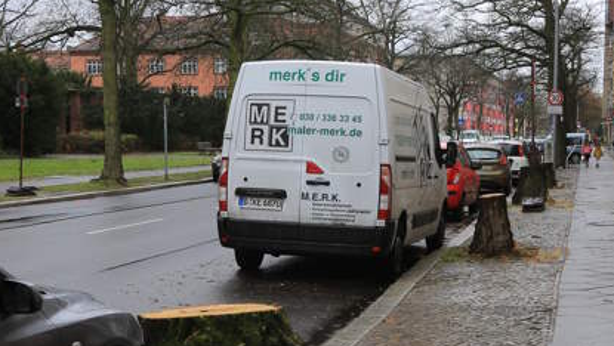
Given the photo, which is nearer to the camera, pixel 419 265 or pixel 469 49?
pixel 419 265

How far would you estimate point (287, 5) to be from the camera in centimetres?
3354

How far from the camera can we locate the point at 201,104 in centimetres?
6652

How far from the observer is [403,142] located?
39.2 ft

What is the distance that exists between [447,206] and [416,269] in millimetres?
7448

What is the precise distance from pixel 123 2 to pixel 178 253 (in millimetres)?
42994

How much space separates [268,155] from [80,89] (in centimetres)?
5340

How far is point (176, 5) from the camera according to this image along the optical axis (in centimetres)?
4228

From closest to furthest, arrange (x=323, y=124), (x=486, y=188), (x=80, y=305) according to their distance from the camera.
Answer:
(x=80, y=305)
(x=323, y=124)
(x=486, y=188)

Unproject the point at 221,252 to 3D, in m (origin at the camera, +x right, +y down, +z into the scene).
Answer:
(-1.23, 1.14, 14.16)

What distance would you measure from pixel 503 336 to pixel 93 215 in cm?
1397

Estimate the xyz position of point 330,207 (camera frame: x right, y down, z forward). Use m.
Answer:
(0.27, 0.39, 11.08)

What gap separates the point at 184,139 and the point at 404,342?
58852mm

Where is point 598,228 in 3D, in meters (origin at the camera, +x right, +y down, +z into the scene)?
(4.97, 0.95, 16.87)

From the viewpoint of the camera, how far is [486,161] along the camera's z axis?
84.7 feet

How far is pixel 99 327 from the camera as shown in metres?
4.81

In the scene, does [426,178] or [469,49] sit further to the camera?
[469,49]

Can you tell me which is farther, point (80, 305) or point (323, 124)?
point (323, 124)

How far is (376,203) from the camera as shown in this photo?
36.2ft

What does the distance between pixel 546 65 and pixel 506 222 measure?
33.8 m

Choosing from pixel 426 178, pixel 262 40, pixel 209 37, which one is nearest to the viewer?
pixel 426 178

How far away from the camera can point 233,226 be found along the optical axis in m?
11.4

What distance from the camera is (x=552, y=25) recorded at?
144ft
